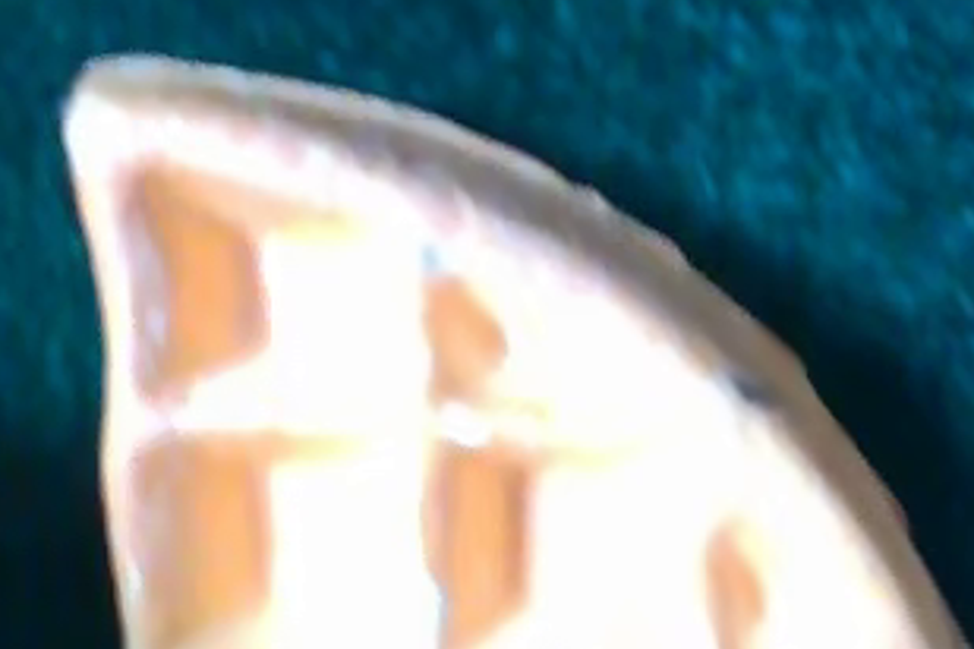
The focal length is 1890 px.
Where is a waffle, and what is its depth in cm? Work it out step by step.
Location: (540, 637)
Opposite edges: (105, 509), (903, 528)
Apparent span = sqrt((903 - 105)**2 + (528 - 509)**2) = 798 px
Physical span ~ 6.7 cm
Depth = focal length * physical span / apparent span = 1890 * 6.7 / 798 = 15.9 cm
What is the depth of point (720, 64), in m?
0.18
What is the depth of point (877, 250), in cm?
18.5
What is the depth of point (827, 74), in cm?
18.1
